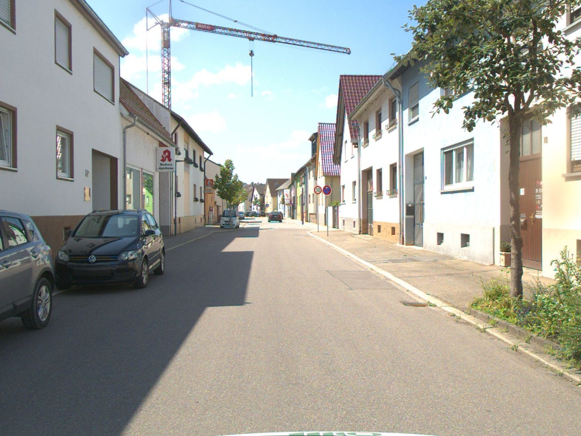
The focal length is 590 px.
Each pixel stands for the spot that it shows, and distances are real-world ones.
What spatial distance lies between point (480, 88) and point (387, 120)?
20.1m

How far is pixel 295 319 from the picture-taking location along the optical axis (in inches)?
331

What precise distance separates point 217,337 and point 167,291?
4597 millimetres

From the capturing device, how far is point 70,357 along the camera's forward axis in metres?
6.52

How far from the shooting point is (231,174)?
162ft

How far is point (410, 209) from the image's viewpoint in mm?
23894

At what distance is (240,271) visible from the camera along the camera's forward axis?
48.2ft

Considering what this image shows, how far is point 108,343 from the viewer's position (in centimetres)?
698

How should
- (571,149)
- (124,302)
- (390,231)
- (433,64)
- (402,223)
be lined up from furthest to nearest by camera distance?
1. (390,231)
2. (402,223)
3. (571,149)
4. (124,302)
5. (433,64)

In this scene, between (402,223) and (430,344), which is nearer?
(430,344)

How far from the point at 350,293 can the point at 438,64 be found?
4.82 meters

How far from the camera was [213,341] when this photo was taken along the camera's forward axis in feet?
23.0

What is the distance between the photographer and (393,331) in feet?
25.0

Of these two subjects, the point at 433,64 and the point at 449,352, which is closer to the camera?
the point at 449,352

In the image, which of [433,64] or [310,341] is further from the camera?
[433,64]

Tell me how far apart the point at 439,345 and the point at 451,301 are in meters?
3.34

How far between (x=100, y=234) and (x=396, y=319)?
26.4ft

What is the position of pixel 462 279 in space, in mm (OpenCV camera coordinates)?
(3784, 1293, 12819)

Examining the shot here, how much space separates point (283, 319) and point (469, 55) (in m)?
4.34

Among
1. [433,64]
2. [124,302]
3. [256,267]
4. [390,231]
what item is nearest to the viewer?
[433,64]

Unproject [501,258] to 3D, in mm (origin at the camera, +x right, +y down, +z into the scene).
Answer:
(5288, 969, 14582)

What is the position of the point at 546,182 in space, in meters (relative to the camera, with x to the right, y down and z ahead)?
(5.58, -0.73, 12.66)

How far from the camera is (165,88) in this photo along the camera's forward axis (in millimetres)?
76688
